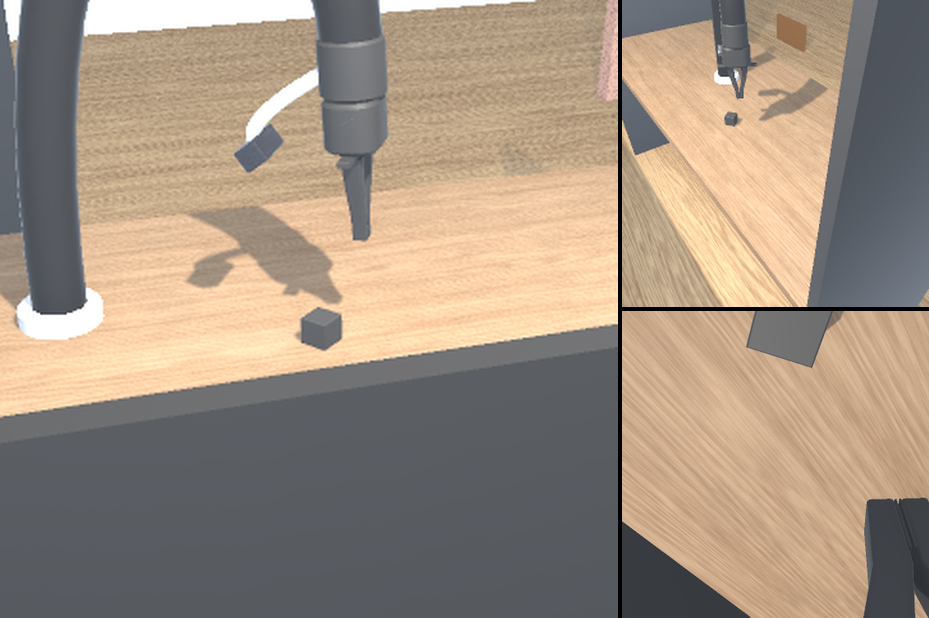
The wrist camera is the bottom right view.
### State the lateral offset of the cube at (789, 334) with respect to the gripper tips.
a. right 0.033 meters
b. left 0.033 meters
b

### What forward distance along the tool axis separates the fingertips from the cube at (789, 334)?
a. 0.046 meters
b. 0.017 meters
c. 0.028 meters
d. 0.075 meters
d

